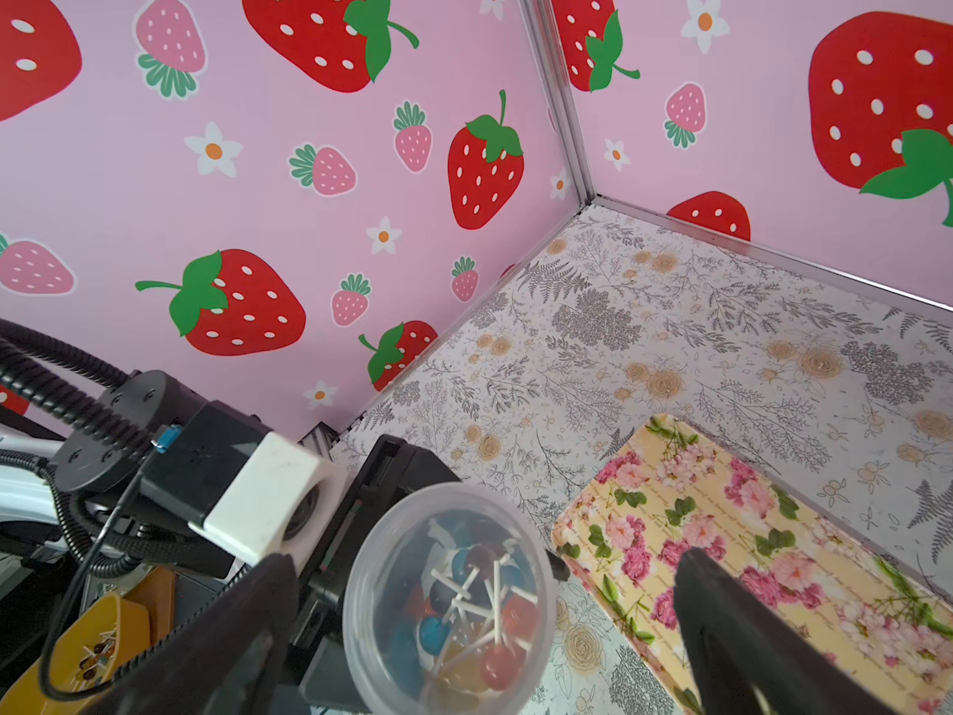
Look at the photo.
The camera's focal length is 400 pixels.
What advance is still needed to bring the fingertips level with the rose-patterned tray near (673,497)? (Unit: cm) Return JSON.
Answer: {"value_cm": 28.4}
Please report the left/right offset of the rose-patterned tray from the gripper. (Unit: cm) Return JSON. Count right as positive.
Answer: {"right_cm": 22.0}
